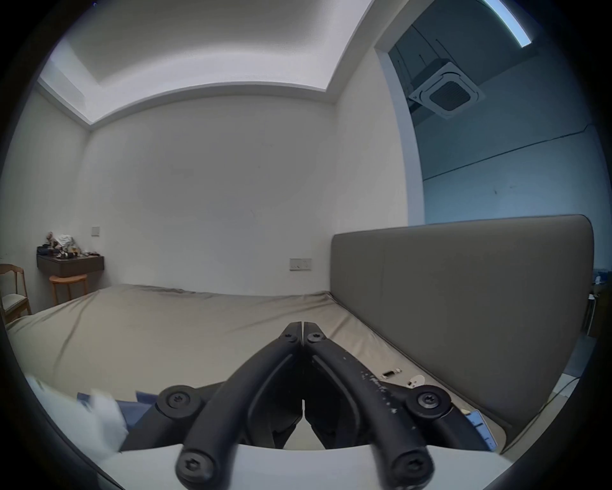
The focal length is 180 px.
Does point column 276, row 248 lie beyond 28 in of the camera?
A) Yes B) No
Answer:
A)
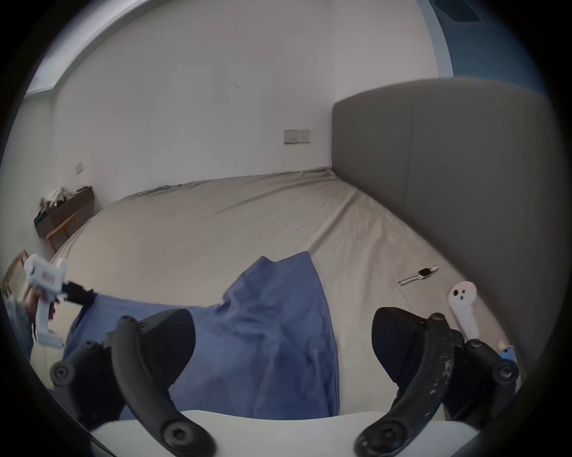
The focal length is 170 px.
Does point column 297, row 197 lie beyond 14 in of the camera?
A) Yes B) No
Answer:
A)
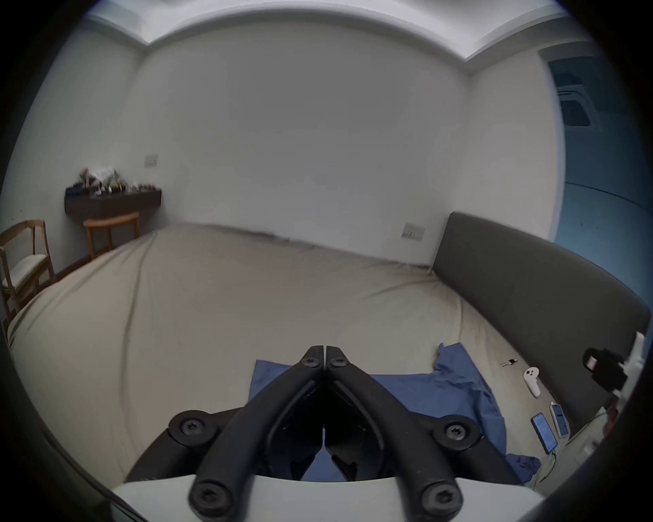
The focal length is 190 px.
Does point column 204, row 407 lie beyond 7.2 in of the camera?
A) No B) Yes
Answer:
B)
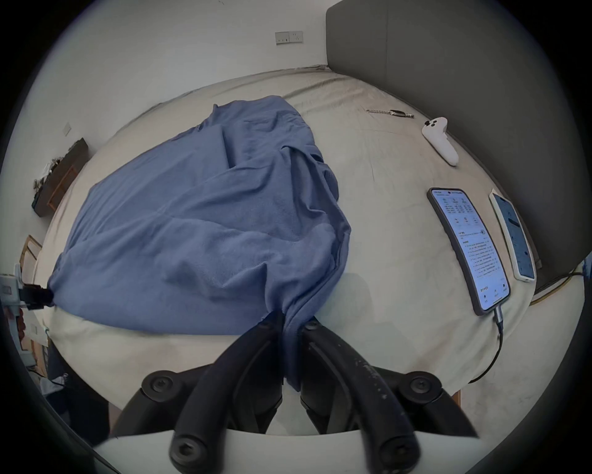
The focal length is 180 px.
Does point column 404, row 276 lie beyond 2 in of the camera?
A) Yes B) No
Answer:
A)
